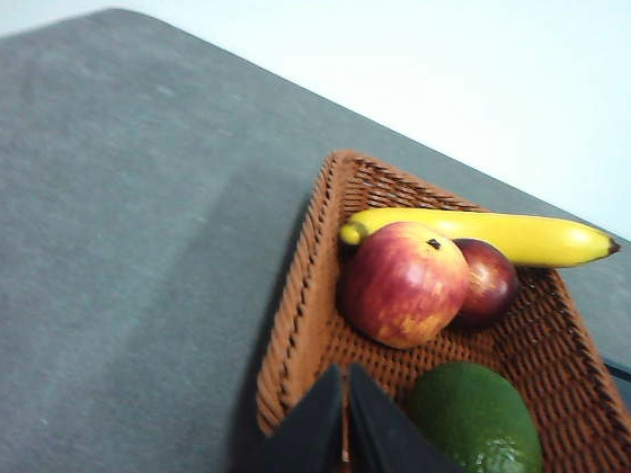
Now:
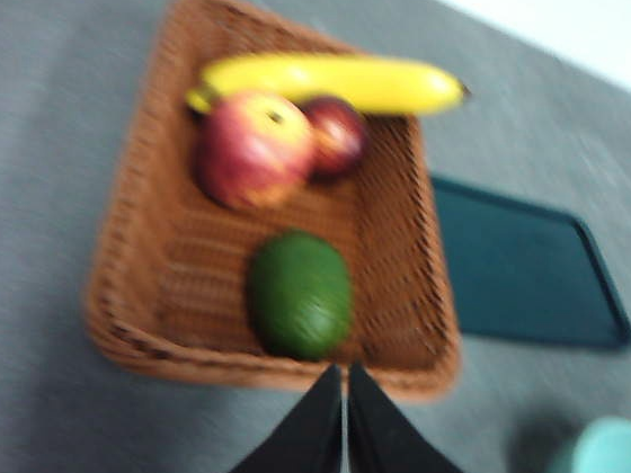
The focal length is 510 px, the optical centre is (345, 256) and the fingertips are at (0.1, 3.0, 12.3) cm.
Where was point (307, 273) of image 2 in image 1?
[488, 402]
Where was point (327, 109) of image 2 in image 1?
[475, 249]
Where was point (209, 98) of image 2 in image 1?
[360, 233]
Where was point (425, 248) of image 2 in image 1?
[604, 401]
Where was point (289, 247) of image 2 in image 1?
[458, 371]
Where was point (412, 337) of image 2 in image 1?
out of view
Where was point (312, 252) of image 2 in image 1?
[490, 379]
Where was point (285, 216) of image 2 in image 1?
[428, 360]
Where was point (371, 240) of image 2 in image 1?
[525, 396]
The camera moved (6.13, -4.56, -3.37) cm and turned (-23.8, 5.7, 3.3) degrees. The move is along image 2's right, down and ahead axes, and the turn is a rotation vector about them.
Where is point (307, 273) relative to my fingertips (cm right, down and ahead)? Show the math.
Same point in image 1: (488, 402)
Lens distortion: small
Corrected for the turn = (488, 402) rotated by (23.8, -5.7, -3.3) degrees = (433, 178)
Disparity in x = 433 − 307 = 126 px
Pixels from centre = 433 − 345 = 88 px
Depth = (focal length × move right − pixels from centre × move ahead) ÷ disparity = (510 × 6.13 − 88 × (-3.37)) ÷ 126 = (3126.3 − (-296.56)) ÷ 126 = 3422.86 ÷ 126 = 27.2 cm
Right of the camera = (x − centre x) × depth ÷ focal length = (307 − 345) × 27.2 ÷ 510 = -2.0 cm
Down from the camera = (y − centre y) × depth ÷ focal length = (273 − 256) × 27.2 ÷ 510 = 0.9 cm
From the fingertips = (right, down, depth) − fingertips = (-2.0, 0.9, 27.2) − (0.1, 3.0, 12.3) = (-2.1, -2.1, 14.9) cm
Between the fingers? no
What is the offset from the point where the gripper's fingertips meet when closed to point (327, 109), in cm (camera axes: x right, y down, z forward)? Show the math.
Same point in image 1: (475, 249)
Lens distortion: small
Corrected for the turn = (475, 249) rotated by (23.8, -5.7, -3.3) degrees = (425, 18)
Disparity in x = 425 − 327 = 98 px
Pixels from centre = 425 − 345 = 80 px
Depth = (focal length × move right − pixels from centre × move ahead) ÷ disparity = (510 × 6.13 − 80 × (-3.37)) ÷ 98 = (3126.3 − (-269.6)) ÷ 98 = 3395.9 ÷ 98 = 34.7 cm
Right of the camera = (x − centre x) × depth ÷ focal length = (327 − 345) × 34.7 ÷ 510 = -1.2 cm
Down from the camera = (y − centre y) × depth ÷ focal length = (109 − 256) × 34.7 ÷ 510 = -10.0 cm
From the fingertips = (right, down, depth) − fingertips = (-1.2, -10.0, 34.7) − (0.1, 3.0, 12.3) = (-1.3, -13.0, 22.4) cm
Between the fingers? no
